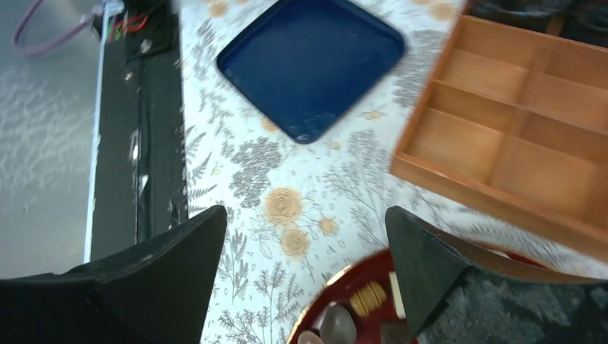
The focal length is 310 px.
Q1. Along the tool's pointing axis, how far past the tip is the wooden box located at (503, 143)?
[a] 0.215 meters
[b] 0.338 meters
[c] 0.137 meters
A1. c

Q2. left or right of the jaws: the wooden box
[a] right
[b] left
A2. a

